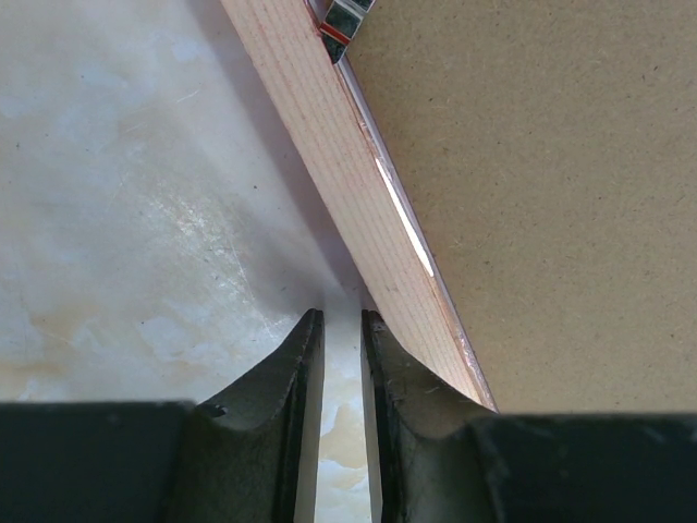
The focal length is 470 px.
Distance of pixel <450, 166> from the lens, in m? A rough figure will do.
Pixel <450, 166> sits 0.14m from the camera.
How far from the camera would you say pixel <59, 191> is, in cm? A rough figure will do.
Relative to the camera, pixel <59, 191> sits at a depth of 13cm.
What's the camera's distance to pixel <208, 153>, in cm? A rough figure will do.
In camera coordinates, pixel <208, 153> has a depth of 13cm.
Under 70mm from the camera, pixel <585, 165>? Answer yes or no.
no
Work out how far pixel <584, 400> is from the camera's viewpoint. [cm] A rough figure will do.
The depth of pixel <584, 400> is 18cm.
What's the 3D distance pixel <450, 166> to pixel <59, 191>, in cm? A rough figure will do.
Going straight from pixel <450, 166> to pixel <59, 191> covers 11cm.
